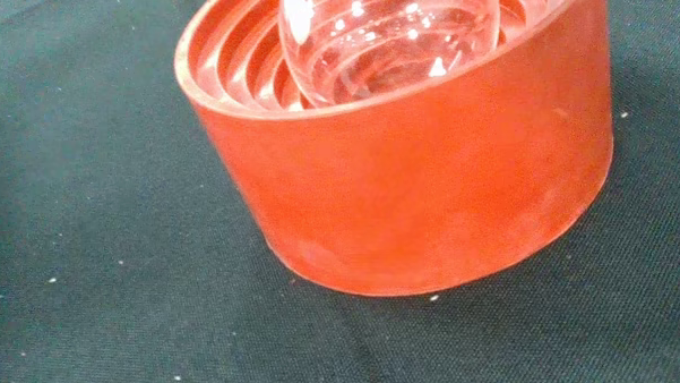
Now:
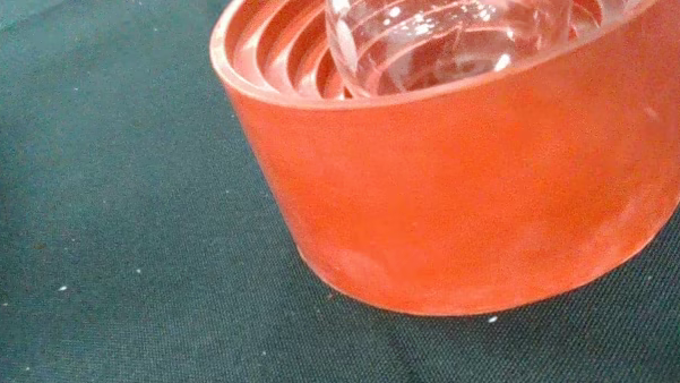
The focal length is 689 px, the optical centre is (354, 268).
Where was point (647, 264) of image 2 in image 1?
[569, 245]
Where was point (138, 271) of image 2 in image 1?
[121, 262]
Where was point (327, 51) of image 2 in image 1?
[283, 58]
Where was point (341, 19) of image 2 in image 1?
[293, 31]
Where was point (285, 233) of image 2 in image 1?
[254, 224]
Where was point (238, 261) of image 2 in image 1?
[211, 251]
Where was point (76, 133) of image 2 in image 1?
[60, 132]
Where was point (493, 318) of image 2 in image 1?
[435, 297]
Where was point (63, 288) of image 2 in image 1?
[53, 280]
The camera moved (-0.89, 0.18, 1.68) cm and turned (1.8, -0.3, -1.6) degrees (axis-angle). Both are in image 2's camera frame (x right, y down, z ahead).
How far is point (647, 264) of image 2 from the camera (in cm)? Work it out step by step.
Same point in image 1: (569, 245)
Lens distortion: small
With the camera's turn undone = (569, 245) rotated by (-1.8, 0.3, 1.6) degrees = (573, 273)
Shift in x = 573 - 647 = -74 px
Pixels from centre = 573 - 354 = 219 px
Depth = (focal length * move right - pixels from centre * move ahead) / shift = (689 * (-0.89) - 219 * 1.68) / (-74) = (-613.21 - 367.92) / (-74) = -981.13 / (-74) = 13.3 cm
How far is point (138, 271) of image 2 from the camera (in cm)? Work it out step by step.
Same point in image 1: (121, 262)
Lens distortion: small
With the camera's turn undone = (121, 262) rotated by (-1.8, 0.3, 1.6) degrees = (125, 277)
Shift in x = 125 - 138 = -13 px
Pixels from centre = 125 - 354 = -229 px
Depth = (focal length * move right - pixels from centre * move ahead) / shift = (689 * (-0.89) - (-229) * 1.68) / (-13) = (-613.21 - (-384.72)) / (-13) = -228.49 / (-13) = 17.6 cm
